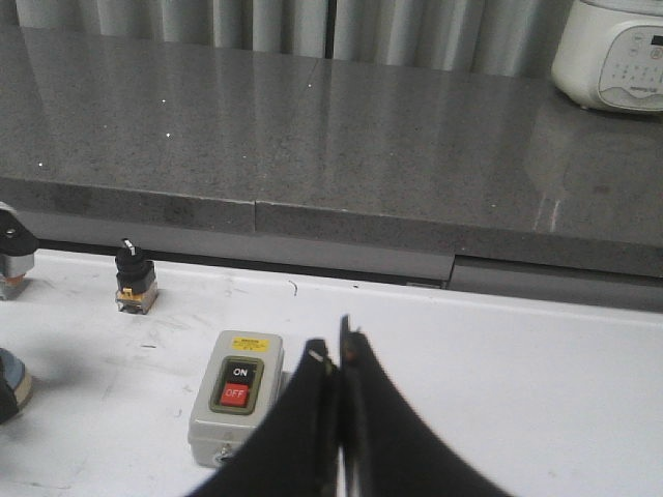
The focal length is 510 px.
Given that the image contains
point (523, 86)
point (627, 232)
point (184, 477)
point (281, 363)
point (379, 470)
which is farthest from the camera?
point (523, 86)

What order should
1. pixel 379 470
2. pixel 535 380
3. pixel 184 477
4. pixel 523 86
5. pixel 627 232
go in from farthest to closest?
pixel 523 86 > pixel 627 232 > pixel 535 380 > pixel 184 477 > pixel 379 470

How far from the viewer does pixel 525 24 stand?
1.005 meters

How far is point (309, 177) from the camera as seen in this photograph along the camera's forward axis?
1.952ft

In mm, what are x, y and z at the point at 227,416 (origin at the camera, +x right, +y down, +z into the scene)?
(-72, 129, 367)

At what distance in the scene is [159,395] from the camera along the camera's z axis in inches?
17.26

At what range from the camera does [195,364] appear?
46.9 cm

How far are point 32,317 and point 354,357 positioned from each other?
505mm

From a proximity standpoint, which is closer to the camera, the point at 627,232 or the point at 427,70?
the point at 627,232

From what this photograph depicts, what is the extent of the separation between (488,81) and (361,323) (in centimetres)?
67.6

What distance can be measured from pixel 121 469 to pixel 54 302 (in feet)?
0.714

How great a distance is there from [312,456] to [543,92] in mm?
1026

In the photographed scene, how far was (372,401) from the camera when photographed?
8.3 cm

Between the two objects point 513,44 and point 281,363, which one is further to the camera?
point 513,44

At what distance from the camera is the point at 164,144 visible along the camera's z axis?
64.1 cm

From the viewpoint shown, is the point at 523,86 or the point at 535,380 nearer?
the point at 535,380

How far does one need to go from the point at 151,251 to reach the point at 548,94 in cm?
76.1

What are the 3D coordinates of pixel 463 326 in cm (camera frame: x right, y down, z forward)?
(14.3, 9.5, 53.9)

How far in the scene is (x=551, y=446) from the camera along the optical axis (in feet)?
1.395

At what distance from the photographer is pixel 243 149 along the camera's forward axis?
2.125ft

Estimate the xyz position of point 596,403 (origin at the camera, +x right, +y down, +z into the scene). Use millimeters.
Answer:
(243, 152, 468)

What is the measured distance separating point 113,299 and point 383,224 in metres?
0.293

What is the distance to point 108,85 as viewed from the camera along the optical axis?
80.8 cm
